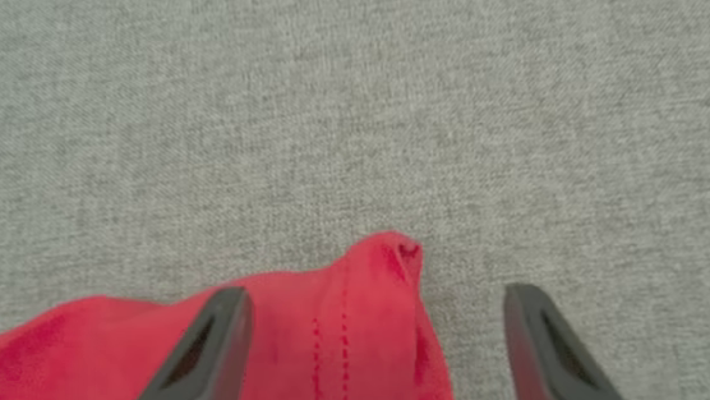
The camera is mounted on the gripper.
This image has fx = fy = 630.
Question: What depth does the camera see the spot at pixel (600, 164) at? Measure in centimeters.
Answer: About 14.6 cm.

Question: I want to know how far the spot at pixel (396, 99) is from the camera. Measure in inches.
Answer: About 6.2 in.

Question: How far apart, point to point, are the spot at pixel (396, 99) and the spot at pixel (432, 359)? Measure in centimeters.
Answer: About 6.5 cm.

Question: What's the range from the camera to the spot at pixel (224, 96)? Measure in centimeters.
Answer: About 16.1 cm.

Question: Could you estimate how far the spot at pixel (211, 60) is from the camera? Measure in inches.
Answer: About 6.5 in.

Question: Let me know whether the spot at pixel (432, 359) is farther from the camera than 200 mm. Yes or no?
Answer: No.

